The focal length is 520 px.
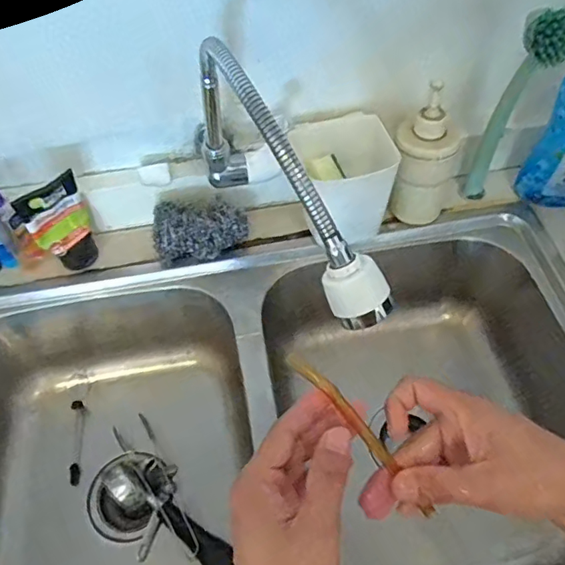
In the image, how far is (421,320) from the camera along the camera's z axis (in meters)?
0.792

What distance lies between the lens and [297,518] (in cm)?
29.3

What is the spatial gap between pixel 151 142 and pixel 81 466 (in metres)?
0.445

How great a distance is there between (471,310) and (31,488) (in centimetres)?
63.8

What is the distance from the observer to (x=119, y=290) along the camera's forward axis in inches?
26.60

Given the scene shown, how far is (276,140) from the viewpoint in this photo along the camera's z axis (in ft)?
1.251

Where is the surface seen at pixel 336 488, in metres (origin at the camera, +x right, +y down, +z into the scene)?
(0.032, 0.119, 0.302)

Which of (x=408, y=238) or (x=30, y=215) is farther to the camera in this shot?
(x=408, y=238)

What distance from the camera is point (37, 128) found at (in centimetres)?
61.5

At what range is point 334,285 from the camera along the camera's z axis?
0.408 meters

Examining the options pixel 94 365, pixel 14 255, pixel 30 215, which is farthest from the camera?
pixel 94 365

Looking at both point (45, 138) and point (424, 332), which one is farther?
point (424, 332)

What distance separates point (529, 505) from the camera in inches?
12.04

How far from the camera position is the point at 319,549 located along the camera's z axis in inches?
11.27

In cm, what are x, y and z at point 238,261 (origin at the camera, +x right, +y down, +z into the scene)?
(-5.8, -2.8, 68.3)

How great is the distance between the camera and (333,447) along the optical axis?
1.023 ft

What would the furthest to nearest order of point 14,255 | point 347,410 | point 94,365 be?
point 94,365 > point 14,255 > point 347,410

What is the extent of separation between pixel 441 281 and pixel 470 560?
36.0cm

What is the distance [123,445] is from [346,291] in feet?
1.537

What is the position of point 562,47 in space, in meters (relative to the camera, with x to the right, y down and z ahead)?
(0.268, -0.225, 0.499)

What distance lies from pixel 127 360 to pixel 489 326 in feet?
1.744

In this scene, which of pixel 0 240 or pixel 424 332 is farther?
pixel 424 332

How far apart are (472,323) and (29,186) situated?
2.027ft
